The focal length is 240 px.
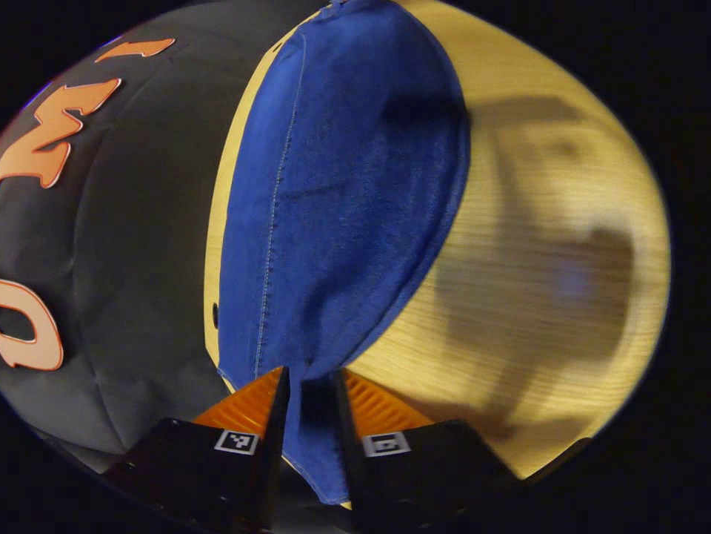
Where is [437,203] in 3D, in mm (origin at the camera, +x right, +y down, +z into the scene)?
(38, -32, 100)

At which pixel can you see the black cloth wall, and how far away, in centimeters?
(138, 245), 33.7 centimeters

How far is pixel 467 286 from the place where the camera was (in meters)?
0.093

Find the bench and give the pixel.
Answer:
(552,245)

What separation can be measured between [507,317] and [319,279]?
110mm

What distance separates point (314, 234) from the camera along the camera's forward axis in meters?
0.159

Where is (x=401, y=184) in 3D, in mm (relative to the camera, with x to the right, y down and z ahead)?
(25, -48, 114)

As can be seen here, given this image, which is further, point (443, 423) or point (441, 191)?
point (441, 191)

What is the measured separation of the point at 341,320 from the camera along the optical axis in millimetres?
139

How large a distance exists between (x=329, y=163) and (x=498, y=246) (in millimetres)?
122

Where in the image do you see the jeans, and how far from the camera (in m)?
(338,193), 0.143 m

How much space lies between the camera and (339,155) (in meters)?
0.142

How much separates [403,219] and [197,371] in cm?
65.6

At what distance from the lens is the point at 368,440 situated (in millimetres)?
64

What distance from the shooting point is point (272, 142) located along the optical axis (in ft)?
0.684

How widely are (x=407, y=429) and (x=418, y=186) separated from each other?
0.119 meters

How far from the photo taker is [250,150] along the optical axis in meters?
0.255

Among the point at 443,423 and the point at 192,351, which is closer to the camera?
the point at 443,423

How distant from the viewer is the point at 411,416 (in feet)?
0.268

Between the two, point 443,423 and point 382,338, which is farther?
point 382,338
